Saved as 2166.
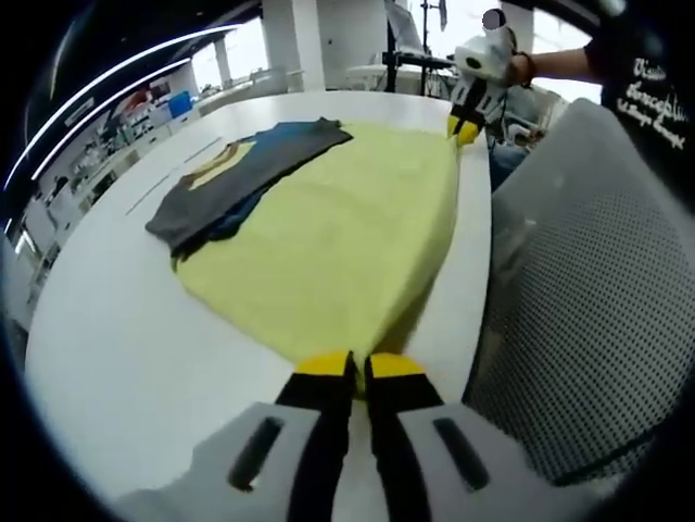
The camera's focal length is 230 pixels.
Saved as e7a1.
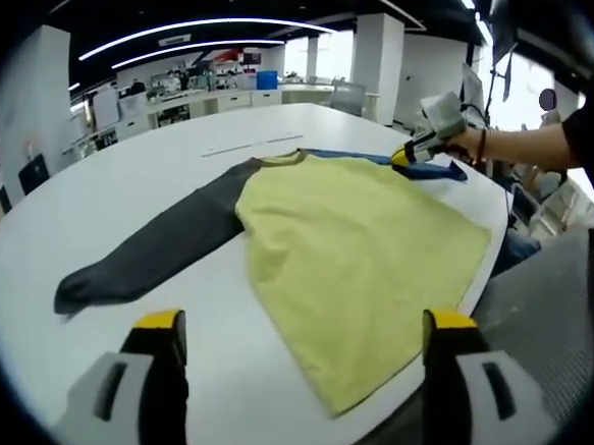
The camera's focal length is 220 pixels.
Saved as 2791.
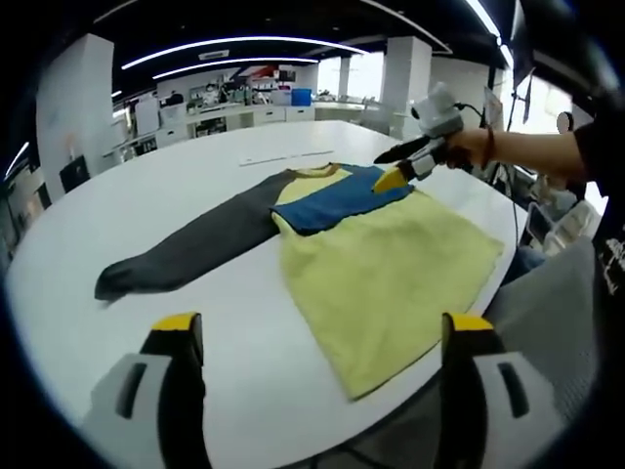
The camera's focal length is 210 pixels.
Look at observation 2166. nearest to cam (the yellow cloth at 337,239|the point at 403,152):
The yellow cloth at 337,239
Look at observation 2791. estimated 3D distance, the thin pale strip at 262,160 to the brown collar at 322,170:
18.4 centimeters
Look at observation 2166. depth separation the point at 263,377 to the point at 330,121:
24.7 centimeters
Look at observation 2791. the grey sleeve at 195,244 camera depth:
25.9 centimeters
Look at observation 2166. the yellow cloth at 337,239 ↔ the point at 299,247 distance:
3.2 centimeters
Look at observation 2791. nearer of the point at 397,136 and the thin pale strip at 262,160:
The thin pale strip at 262,160
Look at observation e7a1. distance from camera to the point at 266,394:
12.7 centimeters
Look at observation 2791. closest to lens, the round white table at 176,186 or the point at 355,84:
The round white table at 176,186
